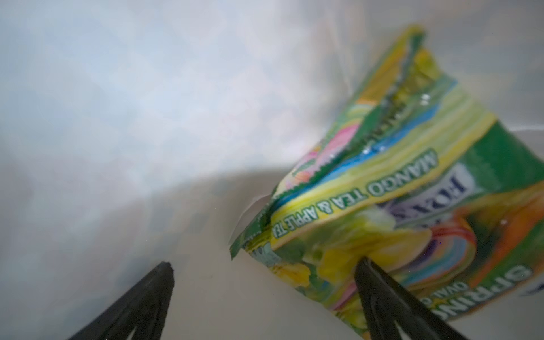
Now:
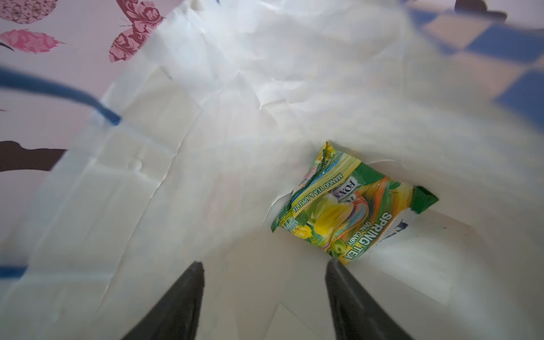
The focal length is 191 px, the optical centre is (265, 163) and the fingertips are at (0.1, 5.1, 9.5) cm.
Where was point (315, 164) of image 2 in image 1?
[351, 117]
